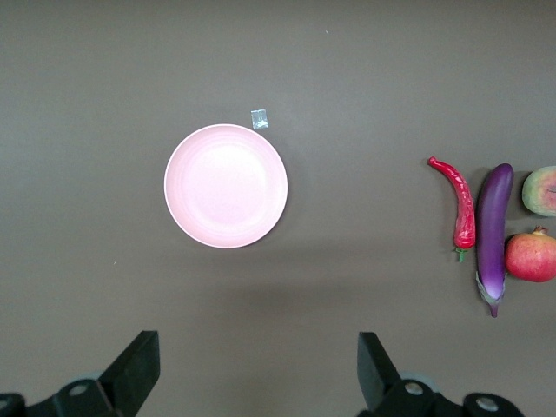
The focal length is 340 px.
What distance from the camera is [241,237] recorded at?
55.3 centimetres

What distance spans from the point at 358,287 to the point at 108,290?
1.423ft

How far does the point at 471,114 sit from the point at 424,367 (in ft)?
1.424

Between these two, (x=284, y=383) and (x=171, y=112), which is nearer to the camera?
(x=171, y=112)

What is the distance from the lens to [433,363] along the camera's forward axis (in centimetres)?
58.1

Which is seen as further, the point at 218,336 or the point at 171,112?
the point at 218,336

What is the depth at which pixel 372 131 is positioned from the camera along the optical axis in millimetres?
543

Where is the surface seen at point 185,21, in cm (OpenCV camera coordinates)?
(-15.2, -30.5, 53.3)

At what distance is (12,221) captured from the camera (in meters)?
0.577

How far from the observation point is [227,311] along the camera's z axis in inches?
22.93

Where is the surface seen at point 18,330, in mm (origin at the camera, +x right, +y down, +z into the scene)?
(-469, 212, 598)

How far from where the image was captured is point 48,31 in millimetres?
540

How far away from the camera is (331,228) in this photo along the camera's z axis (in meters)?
0.562

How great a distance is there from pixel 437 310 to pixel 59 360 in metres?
0.674

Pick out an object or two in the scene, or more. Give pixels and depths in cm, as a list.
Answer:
- small blank tag (260, 119): 54.6 cm

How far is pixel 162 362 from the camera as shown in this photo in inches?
23.41

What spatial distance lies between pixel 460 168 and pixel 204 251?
44.6cm
